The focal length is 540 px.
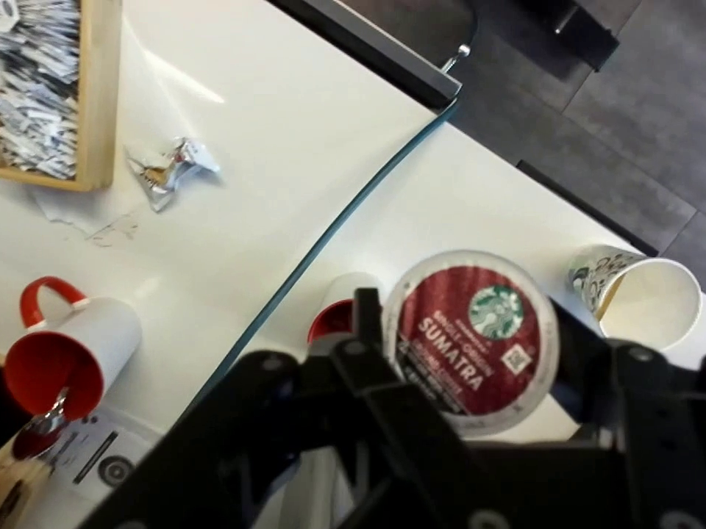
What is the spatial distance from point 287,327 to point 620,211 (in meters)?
1.173

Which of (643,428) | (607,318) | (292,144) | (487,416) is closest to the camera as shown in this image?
(643,428)

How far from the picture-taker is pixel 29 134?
0.477 meters

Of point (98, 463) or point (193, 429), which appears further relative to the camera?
point (98, 463)

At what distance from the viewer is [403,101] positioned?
531 millimetres

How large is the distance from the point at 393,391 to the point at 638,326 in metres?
0.471

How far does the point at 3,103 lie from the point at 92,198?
118 millimetres

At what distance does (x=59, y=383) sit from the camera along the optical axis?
0.514 metres

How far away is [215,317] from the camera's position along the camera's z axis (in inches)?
23.15

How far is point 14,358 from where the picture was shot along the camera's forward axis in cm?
48.6

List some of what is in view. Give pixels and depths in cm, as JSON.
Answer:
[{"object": "coffee pod", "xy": [472, 345], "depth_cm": 13.9}, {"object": "white counter", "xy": [259, 80], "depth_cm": 52.6}]

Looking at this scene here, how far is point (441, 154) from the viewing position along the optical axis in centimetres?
54.3

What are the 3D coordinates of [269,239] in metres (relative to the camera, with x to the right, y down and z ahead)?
(-0.087, -0.027, 0.565)

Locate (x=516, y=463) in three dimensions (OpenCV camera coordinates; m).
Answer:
(0.028, 0.034, 0.091)

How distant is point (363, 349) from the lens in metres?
0.125

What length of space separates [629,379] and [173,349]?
555 millimetres

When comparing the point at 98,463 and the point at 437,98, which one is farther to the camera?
the point at 98,463

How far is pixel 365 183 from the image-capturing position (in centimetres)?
55.0
